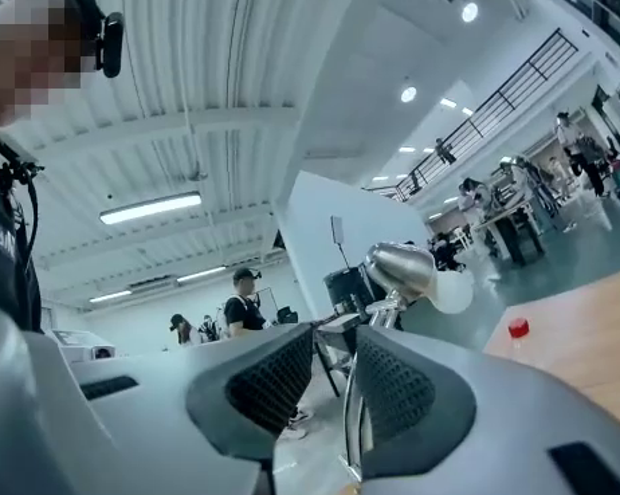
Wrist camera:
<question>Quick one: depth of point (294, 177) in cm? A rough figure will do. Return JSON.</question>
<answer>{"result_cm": 263}</answer>
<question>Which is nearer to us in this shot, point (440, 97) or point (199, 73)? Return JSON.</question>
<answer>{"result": "point (199, 73)"}</answer>
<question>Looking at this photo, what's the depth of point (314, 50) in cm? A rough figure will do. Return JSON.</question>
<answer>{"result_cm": 119}</answer>
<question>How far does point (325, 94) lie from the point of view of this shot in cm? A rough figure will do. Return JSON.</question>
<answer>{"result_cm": 149}</answer>
